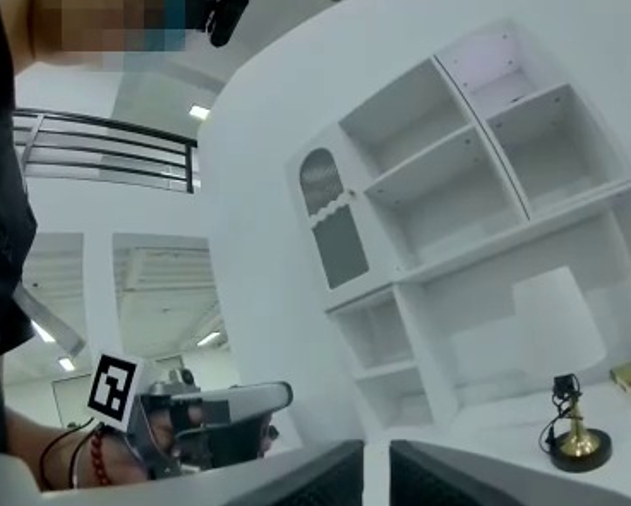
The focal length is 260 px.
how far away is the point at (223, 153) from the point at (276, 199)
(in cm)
100.0 cm
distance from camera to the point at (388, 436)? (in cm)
71.9 cm
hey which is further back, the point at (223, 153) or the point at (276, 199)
the point at (223, 153)
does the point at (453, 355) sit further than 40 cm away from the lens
yes
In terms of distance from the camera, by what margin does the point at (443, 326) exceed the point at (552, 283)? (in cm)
52.1 cm
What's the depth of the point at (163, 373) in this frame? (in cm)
24.1 cm
